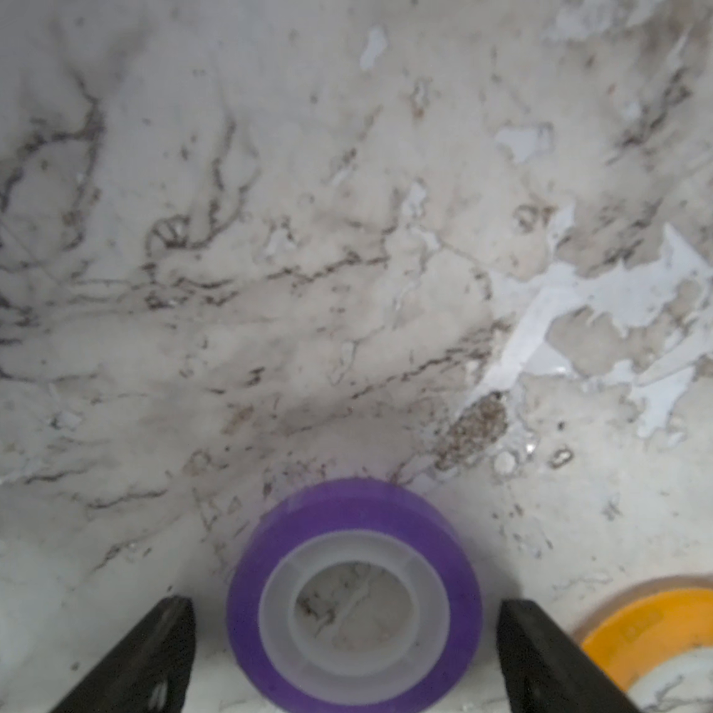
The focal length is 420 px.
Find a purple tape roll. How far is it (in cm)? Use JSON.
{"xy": [348, 520], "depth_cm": 8.4}
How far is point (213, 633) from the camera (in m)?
0.10
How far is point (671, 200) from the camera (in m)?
0.08
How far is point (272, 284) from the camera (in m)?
0.08
